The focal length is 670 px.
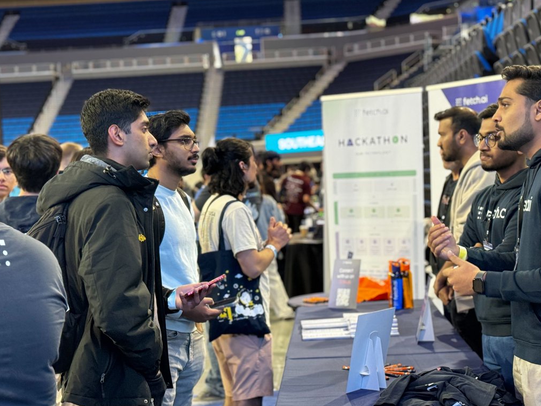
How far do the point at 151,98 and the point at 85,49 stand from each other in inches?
140

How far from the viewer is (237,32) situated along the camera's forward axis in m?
20.9

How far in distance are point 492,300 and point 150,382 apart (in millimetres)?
1197

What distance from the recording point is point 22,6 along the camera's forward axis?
23897 mm

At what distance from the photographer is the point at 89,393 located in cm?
160

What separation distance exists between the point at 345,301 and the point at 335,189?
1350 millimetres

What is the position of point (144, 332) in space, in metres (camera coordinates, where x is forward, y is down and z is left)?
(1.59, 0.30, 0.30)

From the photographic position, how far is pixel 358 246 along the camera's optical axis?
4.51 m

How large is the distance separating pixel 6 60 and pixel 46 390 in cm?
2203

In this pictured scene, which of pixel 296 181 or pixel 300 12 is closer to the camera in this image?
pixel 296 181

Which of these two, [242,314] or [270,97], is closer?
[242,314]

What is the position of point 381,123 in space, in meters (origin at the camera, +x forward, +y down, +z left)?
(4.50, -0.54, -0.75)

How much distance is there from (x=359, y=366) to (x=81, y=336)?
875 mm

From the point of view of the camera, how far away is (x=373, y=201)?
448 centimetres

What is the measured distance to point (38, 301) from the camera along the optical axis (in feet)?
4.03

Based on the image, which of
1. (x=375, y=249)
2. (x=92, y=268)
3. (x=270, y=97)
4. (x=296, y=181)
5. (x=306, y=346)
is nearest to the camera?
(x=92, y=268)

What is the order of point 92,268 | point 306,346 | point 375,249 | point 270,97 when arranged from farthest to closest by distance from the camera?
1. point 270,97
2. point 375,249
3. point 306,346
4. point 92,268

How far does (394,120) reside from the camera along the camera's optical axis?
4461mm

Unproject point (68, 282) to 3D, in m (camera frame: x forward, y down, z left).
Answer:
(1.68, 0.20, 0.50)

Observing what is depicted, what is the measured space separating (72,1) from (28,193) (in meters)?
23.1

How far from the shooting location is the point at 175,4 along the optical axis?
78.9 ft

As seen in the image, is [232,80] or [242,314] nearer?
[242,314]

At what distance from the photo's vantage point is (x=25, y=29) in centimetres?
2386
